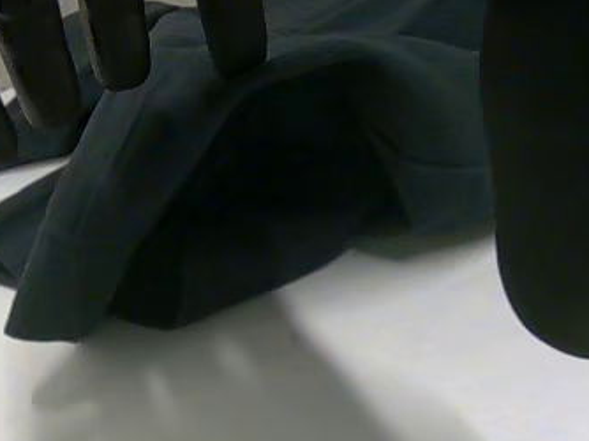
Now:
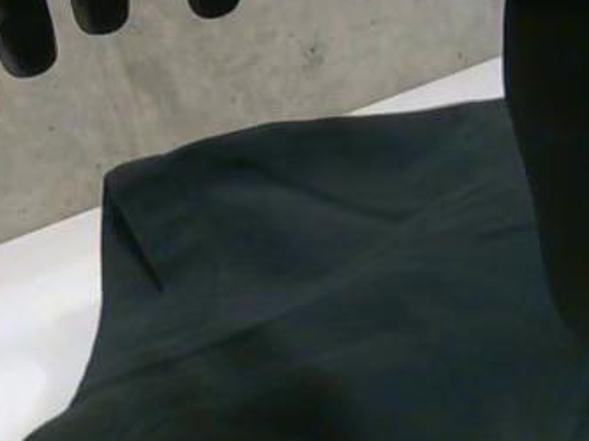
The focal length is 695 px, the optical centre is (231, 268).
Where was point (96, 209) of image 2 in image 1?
hidden
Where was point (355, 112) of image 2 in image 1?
out of view
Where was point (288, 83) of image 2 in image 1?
out of view
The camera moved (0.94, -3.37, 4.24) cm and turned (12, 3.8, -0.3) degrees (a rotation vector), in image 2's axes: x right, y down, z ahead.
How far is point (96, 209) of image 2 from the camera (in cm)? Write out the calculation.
In image 1: hidden, so can't triangulate
Depth ≈ 69.5 cm
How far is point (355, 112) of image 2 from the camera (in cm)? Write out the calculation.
In image 1: out of view, so can't triangulate
Depth ≈ 76.9 cm
